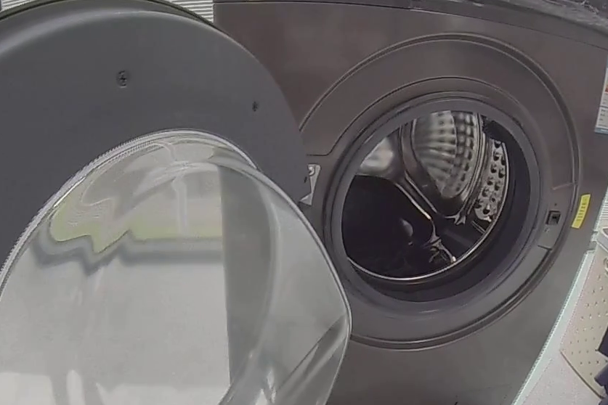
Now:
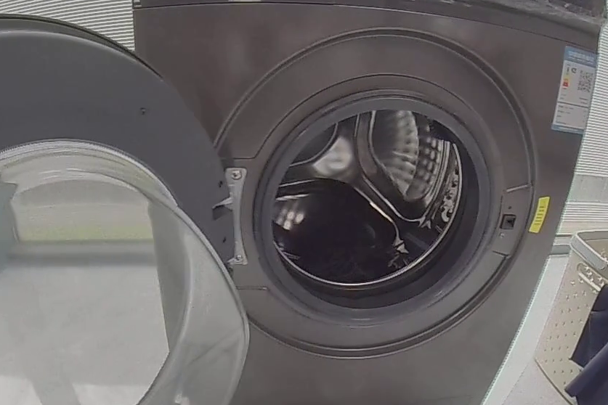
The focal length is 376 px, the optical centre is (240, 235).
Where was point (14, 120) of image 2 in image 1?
[149, 107]
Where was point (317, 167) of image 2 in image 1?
[363, 164]
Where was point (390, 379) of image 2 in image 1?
[438, 370]
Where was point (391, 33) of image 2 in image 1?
[460, 39]
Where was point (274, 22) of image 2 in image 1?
[354, 24]
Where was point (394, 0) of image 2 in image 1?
[464, 7]
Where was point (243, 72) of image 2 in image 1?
[323, 71]
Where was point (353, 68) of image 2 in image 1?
[424, 70]
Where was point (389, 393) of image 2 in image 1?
[436, 384]
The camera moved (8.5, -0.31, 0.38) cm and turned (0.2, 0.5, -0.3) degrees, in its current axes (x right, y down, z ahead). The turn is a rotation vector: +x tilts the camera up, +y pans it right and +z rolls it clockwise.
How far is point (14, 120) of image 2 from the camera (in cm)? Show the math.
Match in image 1: (149, 107)
Lens distortion: too large to triangulate
Estimated depth ≈ 20.5 cm
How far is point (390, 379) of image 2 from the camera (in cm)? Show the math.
Match in image 1: (438, 370)
Lens distortion: too large to triangulate
Estimated depth ≈ 58.6 cm
